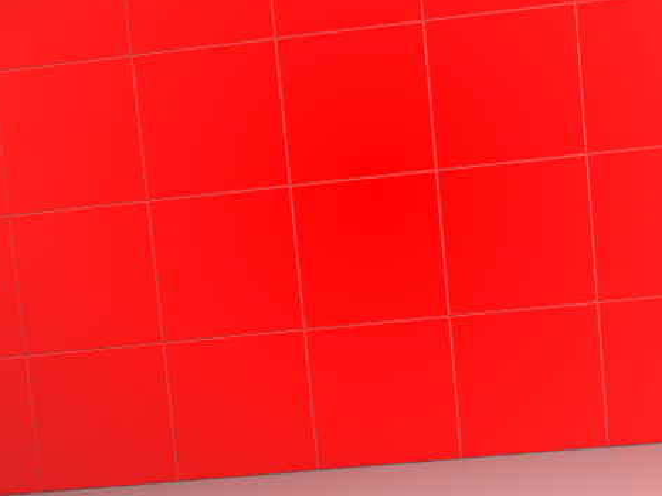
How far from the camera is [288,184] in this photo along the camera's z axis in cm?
434

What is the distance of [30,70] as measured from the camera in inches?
172

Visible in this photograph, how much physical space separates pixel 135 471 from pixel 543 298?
155cm

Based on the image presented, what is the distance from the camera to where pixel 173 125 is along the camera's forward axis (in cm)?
435

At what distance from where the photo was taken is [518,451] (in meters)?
4.36

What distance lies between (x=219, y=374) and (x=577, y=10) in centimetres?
172

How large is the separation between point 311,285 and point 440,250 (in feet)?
1.50

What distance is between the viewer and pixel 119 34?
4340 mm

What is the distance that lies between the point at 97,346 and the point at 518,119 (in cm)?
165

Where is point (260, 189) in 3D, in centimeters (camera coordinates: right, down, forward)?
(-25, -20, 435)

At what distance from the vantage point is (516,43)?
430cm

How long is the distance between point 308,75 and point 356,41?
0.64 ft

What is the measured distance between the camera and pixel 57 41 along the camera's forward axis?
4.35 m

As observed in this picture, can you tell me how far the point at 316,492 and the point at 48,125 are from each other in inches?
61.8

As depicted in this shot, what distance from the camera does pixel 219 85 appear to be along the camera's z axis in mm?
4339

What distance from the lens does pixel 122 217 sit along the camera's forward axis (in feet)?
14.3

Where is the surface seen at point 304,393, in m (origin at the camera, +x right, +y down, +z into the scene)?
(-0.09, 0.51, 4.38)

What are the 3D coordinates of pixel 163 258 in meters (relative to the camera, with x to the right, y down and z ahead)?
(-0.58, 0.04, 4.37)
